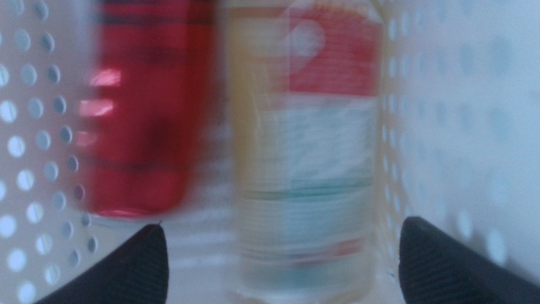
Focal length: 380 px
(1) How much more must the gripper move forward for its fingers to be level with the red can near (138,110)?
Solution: 7.9 centimetres from the fingertips.
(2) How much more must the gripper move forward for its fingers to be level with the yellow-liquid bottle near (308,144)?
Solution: 7.8 centimetres from the fingertips.
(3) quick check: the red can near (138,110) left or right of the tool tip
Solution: Left for the red can near (138,110).
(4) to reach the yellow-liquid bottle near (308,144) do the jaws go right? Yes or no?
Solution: Yes
